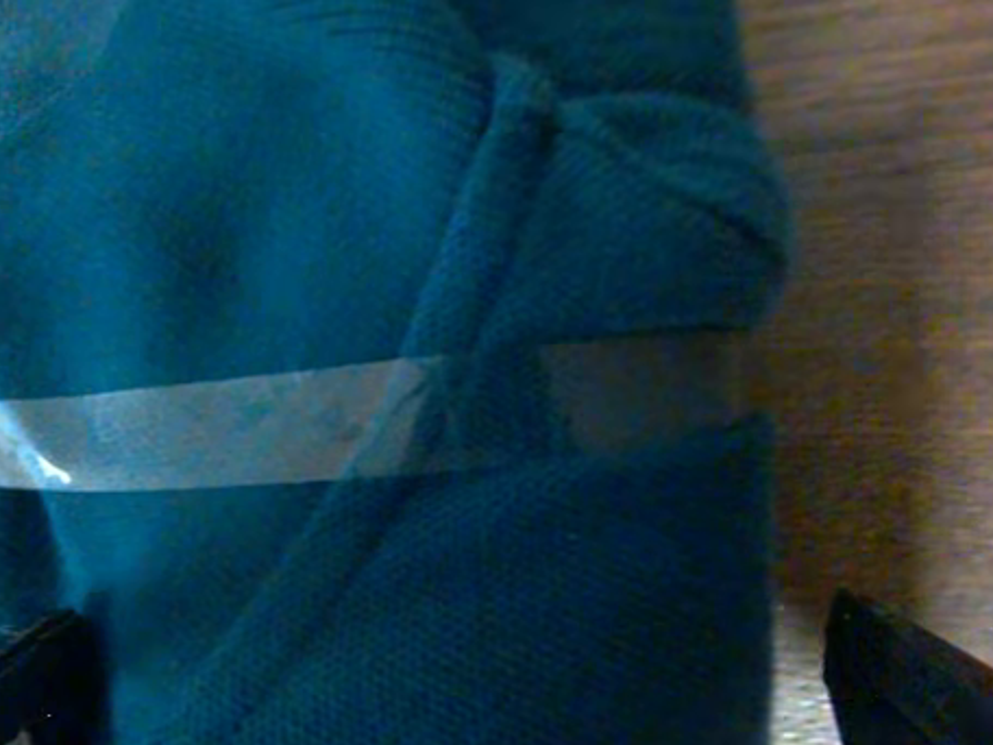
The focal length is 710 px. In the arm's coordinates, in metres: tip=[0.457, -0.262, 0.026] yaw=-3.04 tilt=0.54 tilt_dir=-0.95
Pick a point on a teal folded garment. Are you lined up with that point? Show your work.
Teal folded garment: at (207, 273)
Going straight down, the gripper lands at: (427, 648)
Offset right in the image: about -0.026 m
Offset up in the image: about 0.049 m
Image right, in the arm's axes = (cos(yaw), sin(yaw)) = (cos(-3.04), sin(-3.04)) = (-0.995, -0.101)
Image up, in the arm's axes = (-sin(yaw), cos(yaw)) = (0.101, -0.995)
Move = offset right * image right + offset up * image up = -0.026 * (-0.995, -0.101) + 0.049 * (0.101, -0.995) = (0.031, -0.046) m
Goal = tip + move = (0.457, -0.262) + (0.031, -0.046) = (0.488, -0.308) m
Distance to move = sqrt(0.031^2 + (-0.046)^2) = 0.055 m
Lined up (within 0.02 m)? 0.055 >= 0.02, so no
